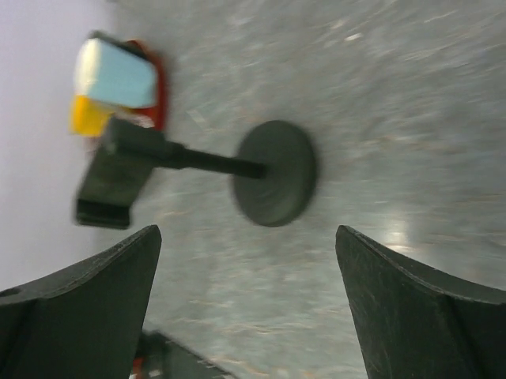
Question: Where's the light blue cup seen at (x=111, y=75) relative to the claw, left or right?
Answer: Left.

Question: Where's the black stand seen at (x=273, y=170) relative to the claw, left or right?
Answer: Right.

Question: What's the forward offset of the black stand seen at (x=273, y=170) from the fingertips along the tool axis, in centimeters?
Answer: 13.3 centimeters.

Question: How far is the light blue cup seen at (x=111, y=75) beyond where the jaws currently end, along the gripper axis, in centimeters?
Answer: 33.1 centimeters.

